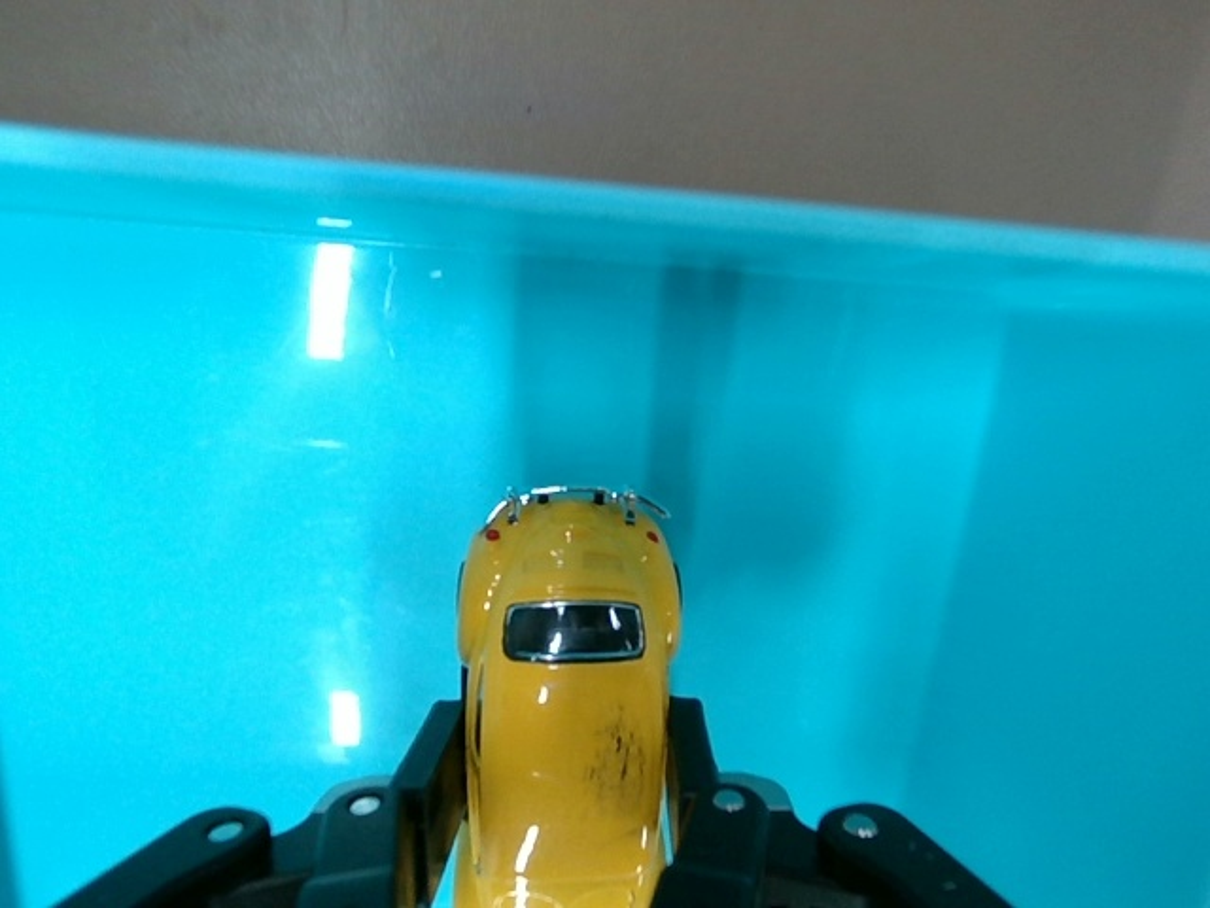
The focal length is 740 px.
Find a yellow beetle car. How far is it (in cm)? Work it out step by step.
Pixel: (570, 591)
Edges: (466, 696), (668, 699)
Apparent size = sqrt((668 - 466)^2 + (699 - 696)^2) = 202 px
Actual size ≈ 3.9 cm
Depth = focal length * actual size / apparent size = 740 * 3.9 / 202 = 14.3 cm
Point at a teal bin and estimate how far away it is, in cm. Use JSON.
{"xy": [917, 436], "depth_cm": 22.1}
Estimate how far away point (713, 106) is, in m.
0.19
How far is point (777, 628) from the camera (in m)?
0.23
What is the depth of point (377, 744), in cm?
22.5
